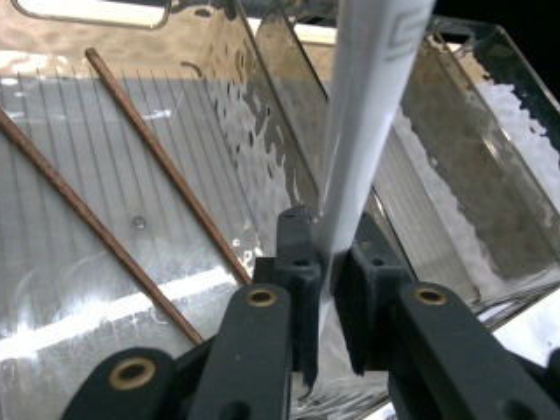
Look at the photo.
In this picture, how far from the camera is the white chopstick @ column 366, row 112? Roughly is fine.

2 in.

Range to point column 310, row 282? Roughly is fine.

3 in.

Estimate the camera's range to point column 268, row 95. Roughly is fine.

9 in.

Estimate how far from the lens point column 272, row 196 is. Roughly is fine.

9 in.

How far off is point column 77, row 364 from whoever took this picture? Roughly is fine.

7 in.

